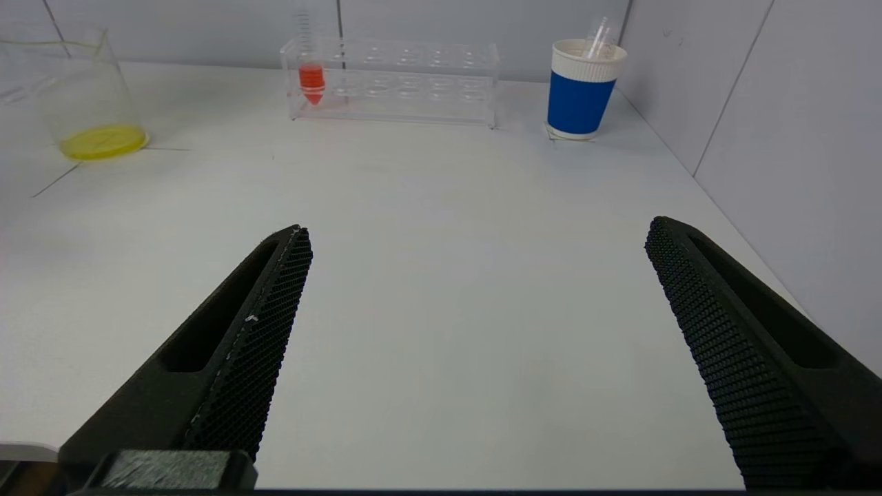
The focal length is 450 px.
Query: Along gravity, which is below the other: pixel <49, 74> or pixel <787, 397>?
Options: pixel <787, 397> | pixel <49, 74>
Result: pixel <49, 74>
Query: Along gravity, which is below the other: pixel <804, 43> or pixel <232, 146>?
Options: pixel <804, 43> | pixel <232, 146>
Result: pixel <232, 146>
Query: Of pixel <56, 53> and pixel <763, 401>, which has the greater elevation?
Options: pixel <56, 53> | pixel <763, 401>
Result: pixel <763, 401>
